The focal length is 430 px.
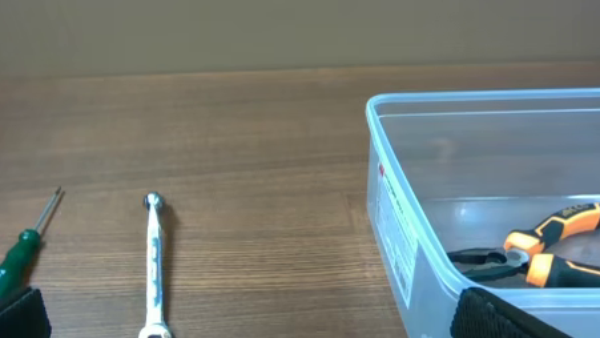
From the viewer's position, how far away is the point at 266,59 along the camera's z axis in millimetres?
604

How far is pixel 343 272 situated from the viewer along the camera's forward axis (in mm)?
318

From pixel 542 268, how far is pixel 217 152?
0.290 meters

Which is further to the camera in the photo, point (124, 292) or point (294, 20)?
point (294, 20)

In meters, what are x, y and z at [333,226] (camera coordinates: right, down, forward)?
(0.026, 0.046, 0.355)

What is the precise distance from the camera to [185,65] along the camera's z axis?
593 millimetres

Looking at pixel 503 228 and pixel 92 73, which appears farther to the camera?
pixel 92 73

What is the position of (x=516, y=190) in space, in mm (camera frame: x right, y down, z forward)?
(183, 18, 387)

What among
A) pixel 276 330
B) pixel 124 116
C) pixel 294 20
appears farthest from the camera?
pixel 294 20

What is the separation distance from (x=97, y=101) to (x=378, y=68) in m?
0.382

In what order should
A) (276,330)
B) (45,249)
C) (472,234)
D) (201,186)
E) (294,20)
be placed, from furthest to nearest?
(294,20), (201,186), (472,234), (45,249), (276,330)

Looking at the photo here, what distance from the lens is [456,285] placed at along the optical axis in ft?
0.632

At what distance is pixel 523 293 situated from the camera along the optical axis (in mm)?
193

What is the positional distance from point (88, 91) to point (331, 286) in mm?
424

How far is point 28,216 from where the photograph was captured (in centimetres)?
34.9

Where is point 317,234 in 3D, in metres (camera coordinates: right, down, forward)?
(0.013, 0.052, 0.347)

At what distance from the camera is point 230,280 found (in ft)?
1.007

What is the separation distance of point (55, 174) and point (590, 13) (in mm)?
716

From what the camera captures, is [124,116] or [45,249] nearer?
[45,249]

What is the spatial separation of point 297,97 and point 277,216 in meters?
0.219

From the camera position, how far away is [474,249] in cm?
32.3

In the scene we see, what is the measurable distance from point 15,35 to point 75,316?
1.477 ft

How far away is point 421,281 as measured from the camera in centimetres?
23.5
